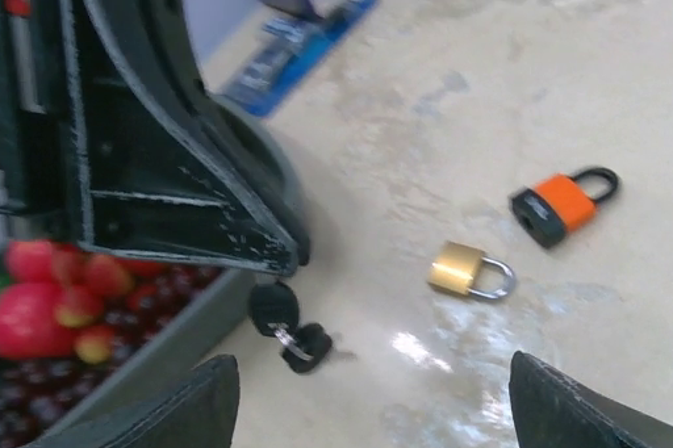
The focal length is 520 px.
Edge to edge, the small brass padlock located at (x=455, y=268) spans 3 cm.
Measured end to end, the small brass padlock located at (x=455, y=268) is approximately 6 cm.
Between the small brass padlock located at (x=455, y=268) and the key located at (x=275, y=306), the one closer to the camera is the key.
